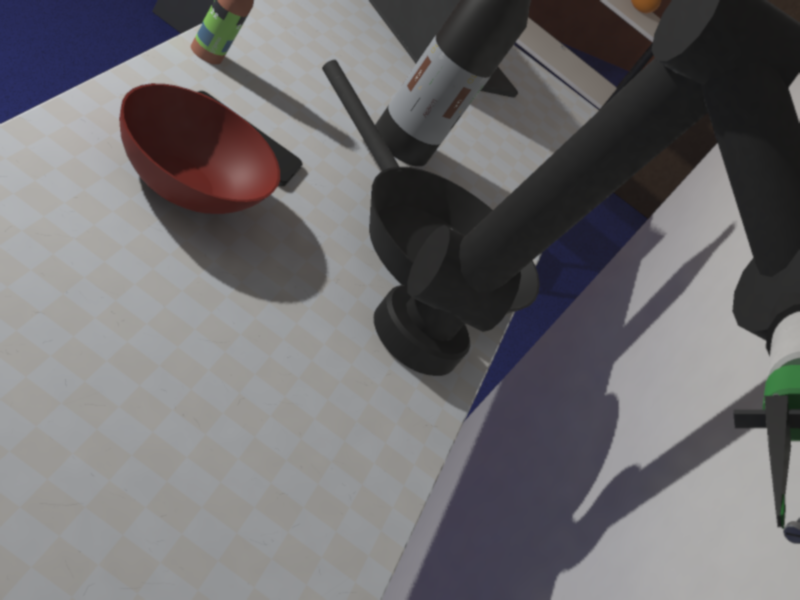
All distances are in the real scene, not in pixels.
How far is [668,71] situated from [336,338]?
1.410 ft

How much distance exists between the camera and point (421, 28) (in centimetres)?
170.8

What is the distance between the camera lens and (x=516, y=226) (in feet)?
3.401

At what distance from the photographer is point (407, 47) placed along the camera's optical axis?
1747 mm

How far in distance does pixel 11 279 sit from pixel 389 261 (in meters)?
0.452

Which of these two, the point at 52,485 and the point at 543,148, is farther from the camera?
the point at 543,148

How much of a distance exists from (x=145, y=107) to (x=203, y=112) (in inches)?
2.71

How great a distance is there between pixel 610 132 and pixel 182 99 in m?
0.490

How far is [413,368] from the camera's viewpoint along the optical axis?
3.780 ft

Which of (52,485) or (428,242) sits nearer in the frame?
(52,485)

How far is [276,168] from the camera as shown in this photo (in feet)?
3.864

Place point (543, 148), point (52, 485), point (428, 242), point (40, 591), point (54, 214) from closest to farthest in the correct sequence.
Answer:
point (40, 591) → point (52, 485) → point (54, 214) → point (428, 242) → point (543, 148)

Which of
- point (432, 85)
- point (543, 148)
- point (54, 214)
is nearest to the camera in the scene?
point (54, 214)

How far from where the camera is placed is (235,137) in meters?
1.212

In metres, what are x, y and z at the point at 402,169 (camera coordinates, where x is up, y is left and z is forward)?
(0.161, -0.003, 1.364)

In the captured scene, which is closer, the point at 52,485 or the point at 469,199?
the point at 52,485

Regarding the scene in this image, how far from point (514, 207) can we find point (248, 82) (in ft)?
1.660

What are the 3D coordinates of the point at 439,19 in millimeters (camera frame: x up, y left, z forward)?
(422, -59, 1669)

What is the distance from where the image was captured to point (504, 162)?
166.0 centimetres

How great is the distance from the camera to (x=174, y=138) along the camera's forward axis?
3.917 ft

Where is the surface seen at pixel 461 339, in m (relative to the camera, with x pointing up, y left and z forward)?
(-0.042, -0.066, 1.184)

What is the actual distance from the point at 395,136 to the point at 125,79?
1.223 feet

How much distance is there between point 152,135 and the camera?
117.4cm
